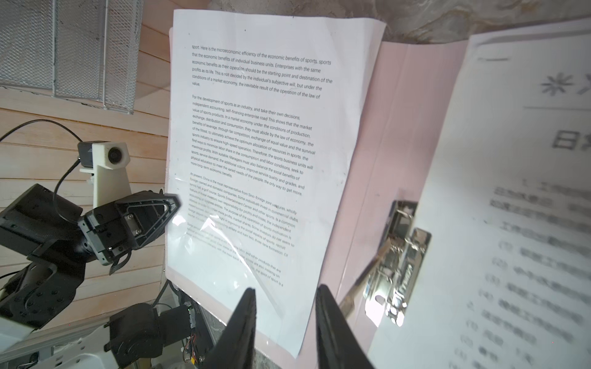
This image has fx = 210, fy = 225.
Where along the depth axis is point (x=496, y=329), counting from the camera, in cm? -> The estimated depth of point (x=496, y=329) from the camera is 11.7 centimetres.
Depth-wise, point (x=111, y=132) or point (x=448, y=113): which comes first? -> Between point (x=448, y=113) and point (x=111, y=132), the nearer to the camera turns out to be point (x=448, y=113).
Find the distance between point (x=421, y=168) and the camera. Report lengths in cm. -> Looking through the camera, point (x=421, y=168) is about 14.6 centimetres away.
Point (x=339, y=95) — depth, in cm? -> The scene depth at point (x=339, y=95) is 17.4 centimetres.
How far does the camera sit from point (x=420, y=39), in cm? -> From where the picture was taken, point (x=420, y=39) is about 15.3 centimetres away.
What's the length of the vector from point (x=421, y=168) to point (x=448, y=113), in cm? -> Point (x=421, y=168) and point (x=448, y=113) are 3.7 centimetres apart.
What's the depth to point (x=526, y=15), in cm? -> The z-distance from the camera to point (x=526, y=15) is 11.5 centimetres.
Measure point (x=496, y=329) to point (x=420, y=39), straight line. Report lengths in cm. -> The actual distance between point (x=496, y=329) and point (x=420, y=39) is close to 18.2 centimetres.
